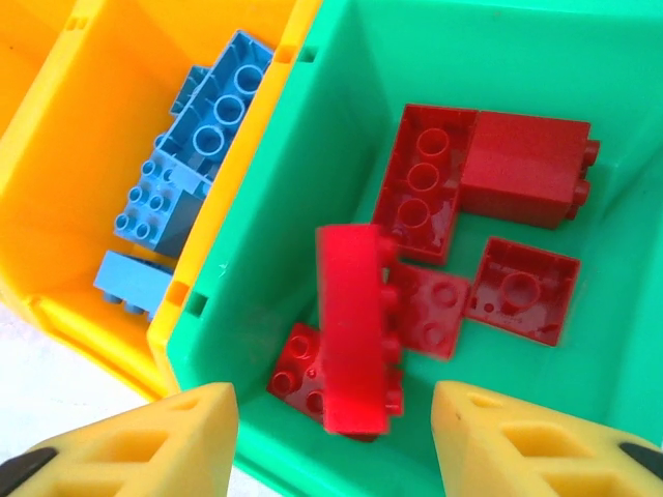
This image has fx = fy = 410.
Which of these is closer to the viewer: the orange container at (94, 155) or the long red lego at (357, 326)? long red lego
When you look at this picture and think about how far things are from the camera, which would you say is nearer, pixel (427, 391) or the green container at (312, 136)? green container at (312, 136)
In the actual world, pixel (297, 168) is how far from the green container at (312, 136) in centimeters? 1.3
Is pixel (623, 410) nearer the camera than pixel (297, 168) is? Yes.
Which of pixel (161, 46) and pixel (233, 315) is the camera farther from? pixel (161, 46)
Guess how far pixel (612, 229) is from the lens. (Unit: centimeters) 12.8
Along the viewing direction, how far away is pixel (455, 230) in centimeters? 17.7
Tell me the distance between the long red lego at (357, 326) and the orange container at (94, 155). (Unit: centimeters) 16.1
